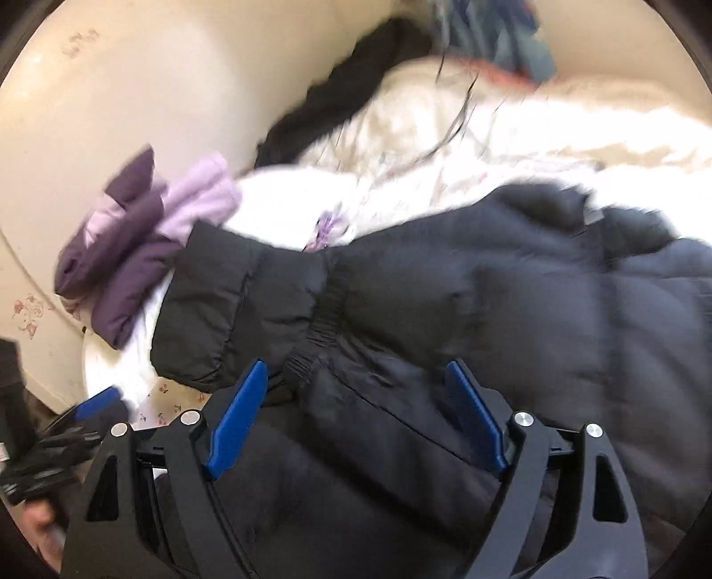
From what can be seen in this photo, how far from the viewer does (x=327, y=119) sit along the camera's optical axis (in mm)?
519

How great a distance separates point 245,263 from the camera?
0.23m

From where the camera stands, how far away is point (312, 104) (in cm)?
49.8

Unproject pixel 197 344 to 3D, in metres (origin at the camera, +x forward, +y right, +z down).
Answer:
(0.195, -0.127, 0.044)

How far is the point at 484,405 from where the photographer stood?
0.08m

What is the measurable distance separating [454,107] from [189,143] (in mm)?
657

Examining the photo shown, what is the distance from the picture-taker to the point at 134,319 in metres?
0.28

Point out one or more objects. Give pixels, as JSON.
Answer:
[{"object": "elastic sleeve cuff", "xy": [313, 343]}]

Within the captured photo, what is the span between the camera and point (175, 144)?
540mm

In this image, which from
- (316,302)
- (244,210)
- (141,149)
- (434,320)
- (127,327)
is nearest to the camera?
(434,320)

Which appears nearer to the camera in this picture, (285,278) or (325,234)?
(285,278)

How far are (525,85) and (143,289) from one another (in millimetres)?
857

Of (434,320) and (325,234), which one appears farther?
(325,234)

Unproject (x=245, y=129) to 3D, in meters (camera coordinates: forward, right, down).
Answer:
(0.649, -0.311, -0.464)

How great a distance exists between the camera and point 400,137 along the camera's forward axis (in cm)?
44.8

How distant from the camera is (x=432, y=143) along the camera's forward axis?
17.18 inches

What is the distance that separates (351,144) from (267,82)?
43.9cm

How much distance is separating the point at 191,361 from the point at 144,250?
194mm
